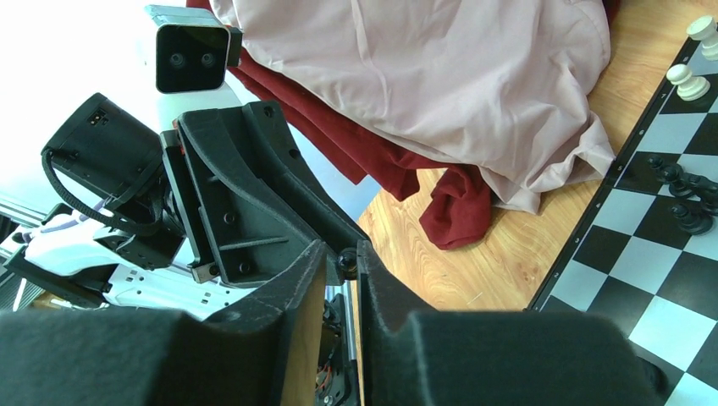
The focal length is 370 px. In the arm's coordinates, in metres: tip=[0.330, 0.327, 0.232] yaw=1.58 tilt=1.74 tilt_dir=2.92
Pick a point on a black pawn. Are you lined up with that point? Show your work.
Black pawn: pixel (694, 220)
Going straight down, the gripper lands at: (615, 401)
Gap right in the picture ≈ 0.101 m
Gap up in the picture ≈ 0.059 m
Picture right, in the arm's axes = (cos(yaw), sin(yaw)) = (cos(1.58), sin(1.58)) = (-0.009, 1.000)
Picture up, in the arm's axes = (-sin(yaw), cos(yaw)) = (-1.000, -0.009)
Move = gap right × picture right + gap up × picture up = 0.101 × (-0.009, 1.000) + 0.059 × (-1.000, -0.009) = (-0.060, 0.100) m
Goal = tip + move = (0.330, 0.327) + (-0.060, 0.100) = (0.270, 0.427) m
Distance to move = √((-0.060)² + 0.100²) = 0.117 m
Lined up (within 0.02 m)? 0.117 ≥ 0.02, so no
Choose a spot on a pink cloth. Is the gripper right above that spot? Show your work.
Pink cloth: pixel (462, 78)
Going straight down, the gripper lands at: (615, 401)
Gap right in the picture ≈ 0.069 m (as if seen from straight overhead; perspective puts the point's pixel left of the landing spot)
Gap up in the picture ≈ 0.255 m
Picture right, in the arm's axes = (cos(yaw), sin(yaw)) = (cos(1.58), sin(1.58)) = (-0.009, 1.000)
Picture up, in the arm's axes = (-sin(yaw), cos(yaw)) = (-1.000, -0.009)
Move = gap right × picture right + gap up × picture up = 0.069 × (-0.009, 1.000) + 0.255 × (-1.000, -0.009) = (-0.256, 0.067) m
Goal = tip + move = (0.330, 0.327) + (-0.256, 0.067) = (0.074, 0.394) m
Distance to move = √((-0.256)² + 0.067²) = 0.265 m
Lined up (within 0.02 m)? 0.265 ≥ 0.02, so no
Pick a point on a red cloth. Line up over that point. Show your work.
Red cloth: pixel (455, 220)
Going straight down, the gripper lands at: (615, 401)
Gap right in the picture ≈ -0.050 m
Gap up in the picture ≈ 0.227 m
Picture right, in the arm's axes = (cos(yaw), sin(yaw)) = (cos(1.58), sin(1.58)) = (-0.009, 1.000)
Picture up, in the arm's axes = (-sin(yaw), cos(yaw)) = (-1.000, -0.009)
Move = gap right × picture right + gap up × picture up = -0.050 × (-0.009, 1.000) + 0.227 × (-1.000, -0.009) = (-0.227, -0.052) m
Goal = tip + move = (0.330, 0.327) + (-0.227, -0.052) = (0.103, 0.275) m
Distance to move = √((-0.227)² + (-0.052)²) = 0.233 m
Lined up before moving (within 0.02 m)? 0.233 ≥ 0.02, so no
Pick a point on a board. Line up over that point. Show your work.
Board: pixel (634, 270)
Going straight down, the gripper lands at: (615, 401)
Gap right in the picture ≈ 0.057 m
Gap up in the picture ≈ 0.060 m
Picture right, in the arm's axes = (cos(yaw), sin(yaw)) = (cos(1.58), sin(1.58)) = (-0.009, 1.000)
Picture up, in the arm's axes = (-sin(yaw), cos(yaw)) = (-1.000, -0.009)
Move = gap right × picture right + gap up × picture up = 0.057 × (-0.009, 1.000) + 0.060 × (-1.000, -0.009) = (-0.061, 0.056) m
Goal = tip + move = (0.330, 0.327) + (-0.061, 0.056) = (0.269, 0.383) m
Distance to move = √((-0.061)² + 0.056²) = 0.083 m
Lined up before moving (within 0.02 m)? 0.083 ≥ 0.02, so no
